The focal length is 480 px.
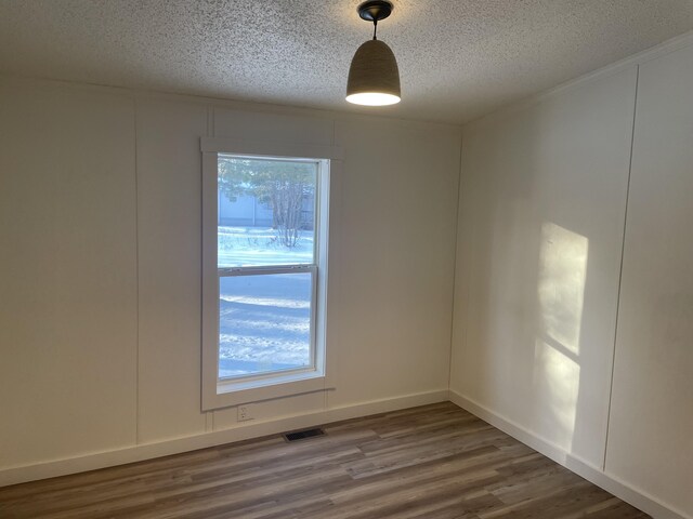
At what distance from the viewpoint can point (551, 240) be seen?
3.11m

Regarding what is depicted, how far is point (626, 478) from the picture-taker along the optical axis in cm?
266

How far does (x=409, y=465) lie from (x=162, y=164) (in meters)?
2.44

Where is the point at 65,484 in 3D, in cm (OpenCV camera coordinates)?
(-161, 129, 275)

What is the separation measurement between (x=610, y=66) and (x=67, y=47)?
278 centimetres

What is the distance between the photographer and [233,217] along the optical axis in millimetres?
3260

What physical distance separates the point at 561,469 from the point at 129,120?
11.2 ft

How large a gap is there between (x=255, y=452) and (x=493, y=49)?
9.15 ft

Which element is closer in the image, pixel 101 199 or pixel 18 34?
pixel 18 34

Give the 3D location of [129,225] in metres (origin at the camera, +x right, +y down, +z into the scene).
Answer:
(-1.31, -0.21, 2.90)

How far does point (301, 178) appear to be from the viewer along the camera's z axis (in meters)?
3.48

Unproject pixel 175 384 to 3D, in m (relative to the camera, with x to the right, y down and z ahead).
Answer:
(-1.11, 0.81, 3.12)

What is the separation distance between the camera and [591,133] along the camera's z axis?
2818 millimetres

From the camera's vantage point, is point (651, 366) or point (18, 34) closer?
point (18, 34)

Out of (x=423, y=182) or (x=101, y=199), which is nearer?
(x=101, y=199)

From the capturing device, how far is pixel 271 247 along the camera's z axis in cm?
343

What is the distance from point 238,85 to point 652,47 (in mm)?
2206

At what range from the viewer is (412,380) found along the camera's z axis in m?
3.96

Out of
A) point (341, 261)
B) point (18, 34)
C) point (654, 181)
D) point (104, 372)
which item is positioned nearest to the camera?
point (18, 34)

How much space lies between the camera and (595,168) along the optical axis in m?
2.80

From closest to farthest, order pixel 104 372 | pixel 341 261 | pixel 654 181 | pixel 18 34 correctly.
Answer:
pixel 18 34 < pixel 654 181 < pixel 104 372 < pixel 341 261

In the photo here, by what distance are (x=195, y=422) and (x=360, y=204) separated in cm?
190

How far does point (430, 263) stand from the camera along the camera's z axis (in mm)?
3908
